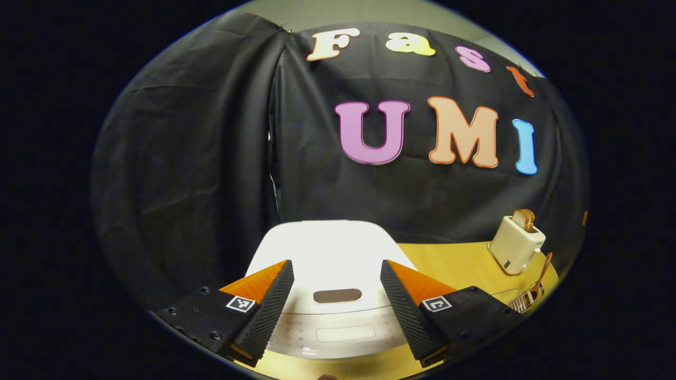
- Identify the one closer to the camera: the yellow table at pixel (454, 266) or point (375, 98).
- The yellow table at pixel (454, 266).
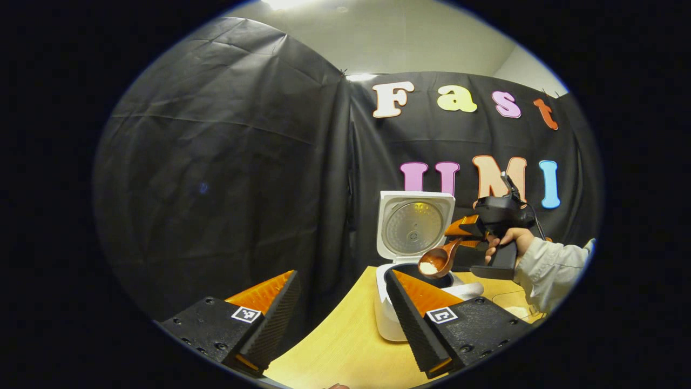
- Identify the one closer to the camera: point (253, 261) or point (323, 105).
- Point (253, 261).
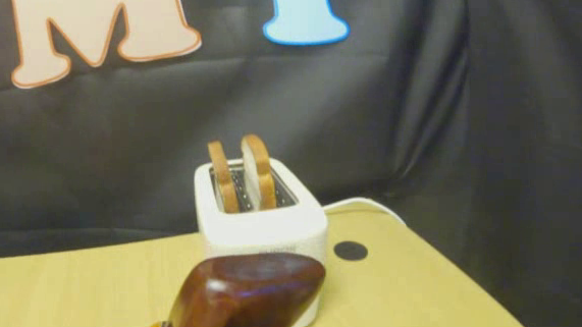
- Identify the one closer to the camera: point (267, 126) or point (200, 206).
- Point (200, 206).
